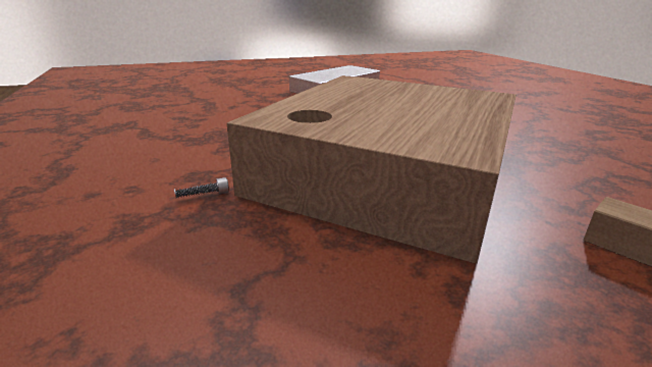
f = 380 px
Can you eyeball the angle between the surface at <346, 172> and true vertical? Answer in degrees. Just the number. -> 0
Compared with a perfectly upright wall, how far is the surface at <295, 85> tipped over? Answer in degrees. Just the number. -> 0
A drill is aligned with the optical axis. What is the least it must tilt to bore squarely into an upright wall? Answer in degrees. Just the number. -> 27
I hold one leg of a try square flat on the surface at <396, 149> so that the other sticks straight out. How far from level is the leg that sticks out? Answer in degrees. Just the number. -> 89
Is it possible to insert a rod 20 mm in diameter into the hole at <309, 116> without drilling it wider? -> yes
